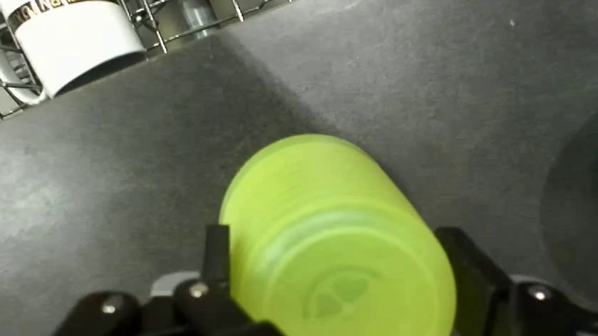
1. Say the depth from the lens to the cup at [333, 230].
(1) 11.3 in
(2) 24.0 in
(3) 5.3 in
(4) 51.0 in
3
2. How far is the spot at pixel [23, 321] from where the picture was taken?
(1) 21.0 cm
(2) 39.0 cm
1
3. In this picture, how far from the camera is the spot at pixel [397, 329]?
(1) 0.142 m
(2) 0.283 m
1
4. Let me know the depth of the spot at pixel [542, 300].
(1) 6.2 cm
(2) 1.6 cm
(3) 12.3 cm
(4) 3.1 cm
3
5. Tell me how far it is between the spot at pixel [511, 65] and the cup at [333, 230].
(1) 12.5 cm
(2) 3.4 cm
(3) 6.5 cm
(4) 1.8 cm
1
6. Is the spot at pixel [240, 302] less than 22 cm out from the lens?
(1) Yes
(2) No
1
